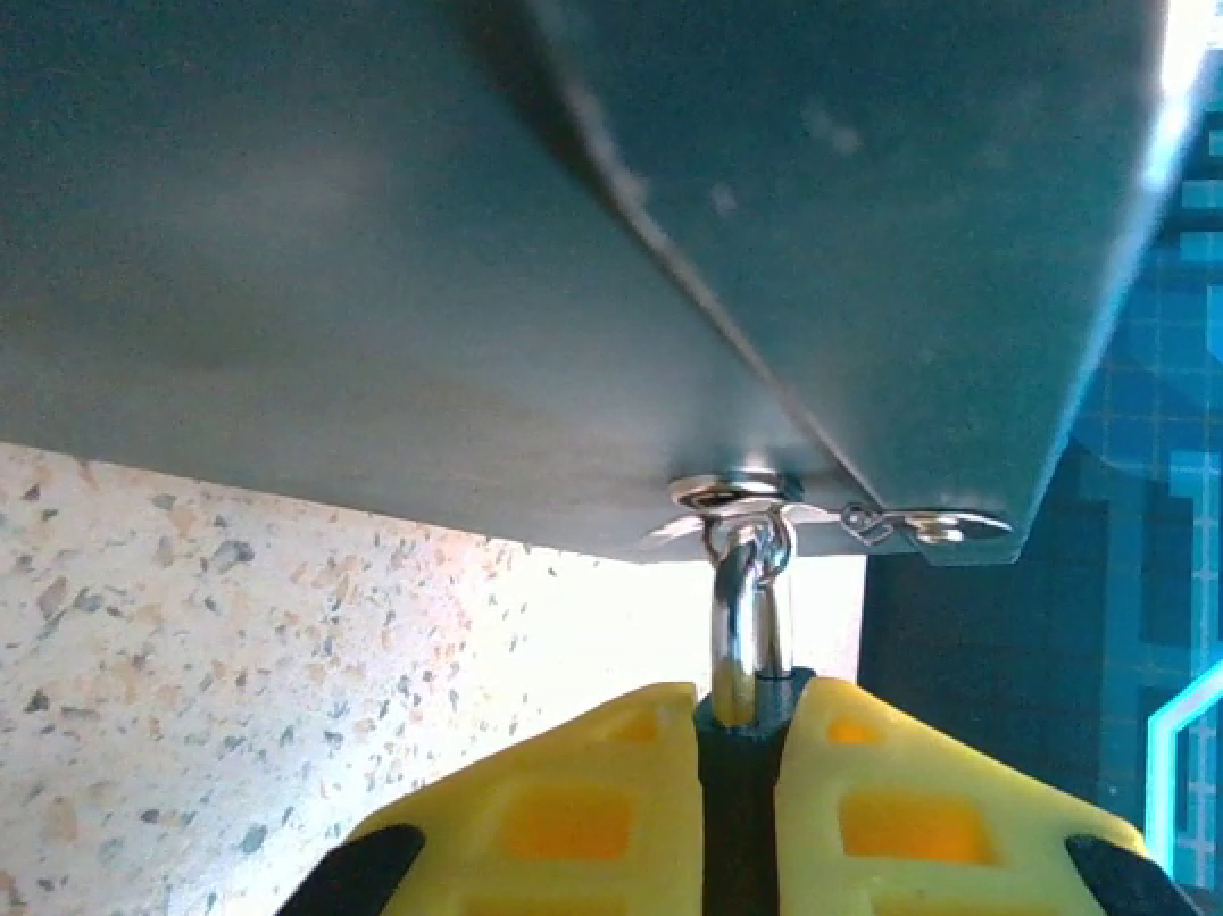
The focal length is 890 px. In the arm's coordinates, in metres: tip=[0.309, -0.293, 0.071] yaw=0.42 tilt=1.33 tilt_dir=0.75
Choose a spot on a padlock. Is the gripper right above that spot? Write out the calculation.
Padlock: at (744, 628)
Going straight down, the gripper lands at: (263, 665)
Error right in the image ≈ -0.005 m, ignoring height (the point only appears right of the landing spot because of the viewpoint)
Error up in the image ≈ 0.014 m
Image right, in the arm's axes = (cos(yaw), sin(yaw)) = (cos(0.42), sin(0.42)) = (0.913, 0.408)
Image up, in the arm's axes = (-sin(yaw), cos(yaw)) = (-0.408, 0.913)
Move = error right * image right + error up * image up = -0.005 * (0.913, 0.408) + 0.014 * (-0.408, 0.913) = (-0.010, 0.011) m
New position = tip + move = (0.309, -0.293) + (-0.010, 0.011) = (0.299, -0.282) m
Distance to move = sqrt((-0.010)^2 + 0.011^2) = 0.015 m
Lined up (within 0.02 m)? 0.015 < 0.02, so yes
